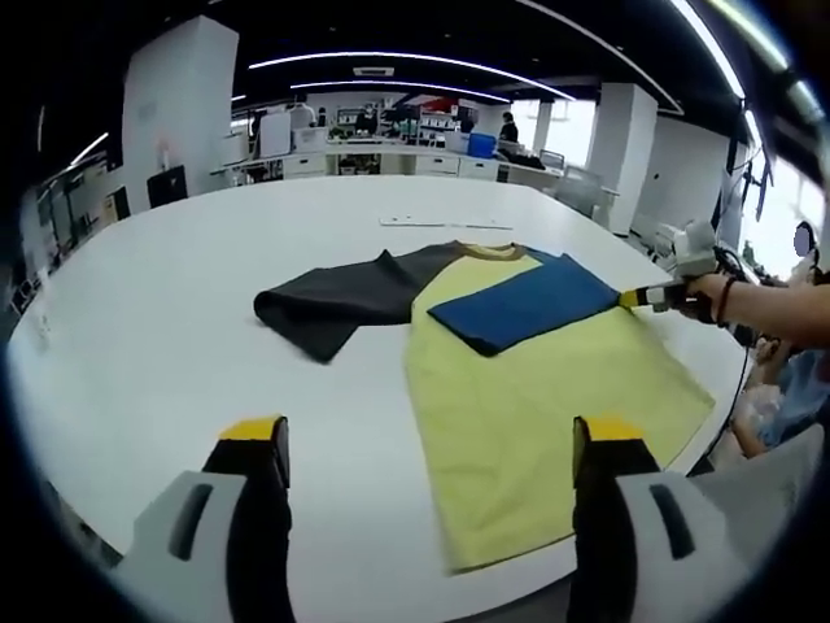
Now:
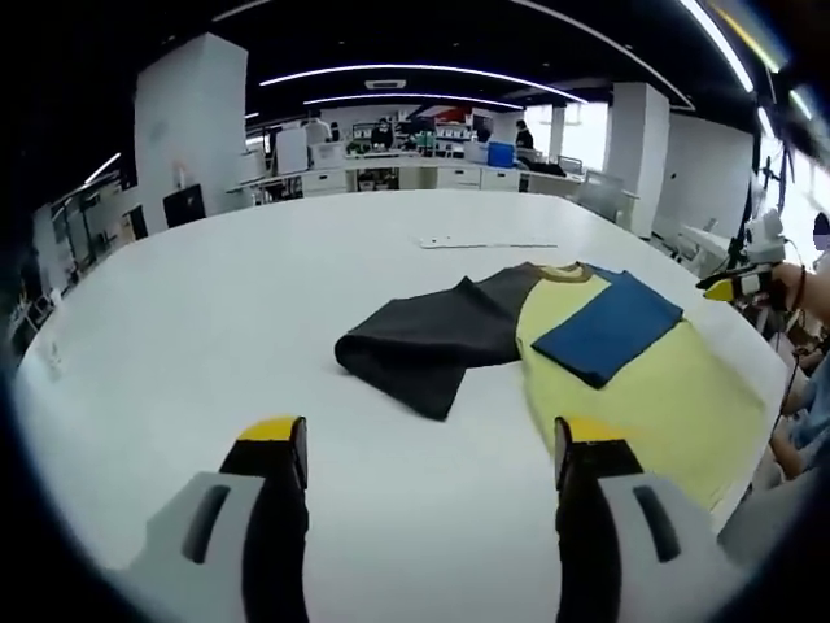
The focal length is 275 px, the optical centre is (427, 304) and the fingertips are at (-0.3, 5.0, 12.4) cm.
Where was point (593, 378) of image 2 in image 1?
[479, 344]
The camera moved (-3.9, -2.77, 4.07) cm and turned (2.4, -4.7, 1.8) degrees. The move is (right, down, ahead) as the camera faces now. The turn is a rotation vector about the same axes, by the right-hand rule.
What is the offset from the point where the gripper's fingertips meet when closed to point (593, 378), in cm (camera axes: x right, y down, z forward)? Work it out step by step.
In image 1: (479, 344)
Lens distortion: too large to triangulate
Depth: about 22.4 cm
Right of the camera: about 16.1 cm
Down from the camera: about 7.2 cm
From the fingertips = (right, down, depth) - fingertips = (16.1, 7.2, 22.4) - (-0.3, 5.0, 12.4) = (16.4, 2.2, 10.0) cm
Would closing now pinch that exact spot? no
